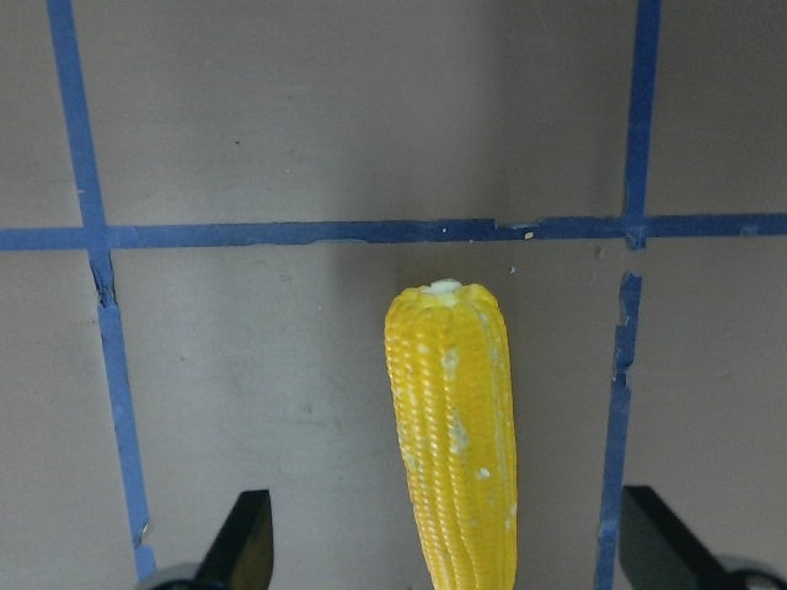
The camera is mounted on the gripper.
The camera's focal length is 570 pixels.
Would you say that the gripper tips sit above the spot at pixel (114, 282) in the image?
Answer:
No.
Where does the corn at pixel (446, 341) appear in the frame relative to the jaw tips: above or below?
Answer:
In the frame, the corn at pixel (446, 341) is above the jaw tips.
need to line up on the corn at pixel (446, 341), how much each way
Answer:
To point right at the corn, I need to shift 0.3 in to the right and 1.3 in up.
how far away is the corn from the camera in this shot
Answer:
The corn is at a depth of 8.7 in.
